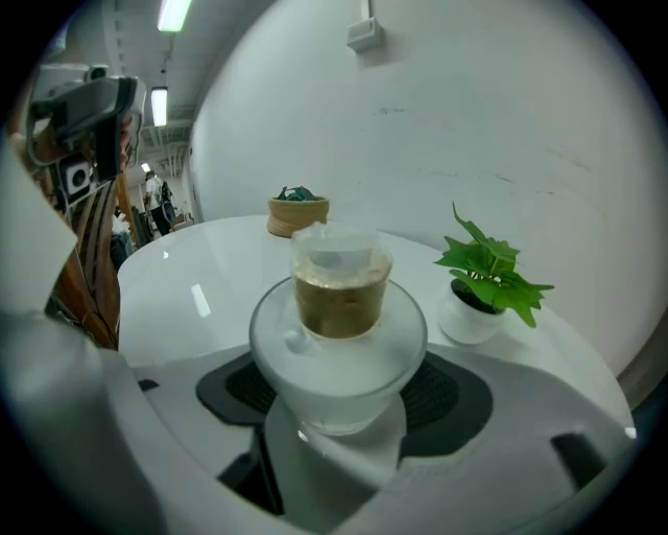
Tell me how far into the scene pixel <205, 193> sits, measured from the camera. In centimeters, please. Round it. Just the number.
154
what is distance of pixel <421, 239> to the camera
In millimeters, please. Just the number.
360
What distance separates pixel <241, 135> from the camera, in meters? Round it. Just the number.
0.75
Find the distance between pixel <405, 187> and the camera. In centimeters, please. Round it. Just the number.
34
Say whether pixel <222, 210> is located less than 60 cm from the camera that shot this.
No.
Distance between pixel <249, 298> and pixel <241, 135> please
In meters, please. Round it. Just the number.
1.14
